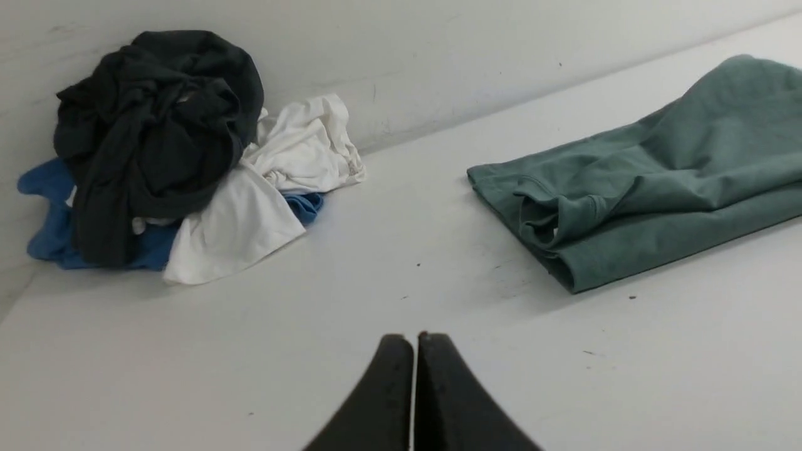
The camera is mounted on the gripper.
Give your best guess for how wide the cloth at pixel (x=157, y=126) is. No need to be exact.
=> 24 cm
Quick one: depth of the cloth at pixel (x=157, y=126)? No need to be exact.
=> 60 cm
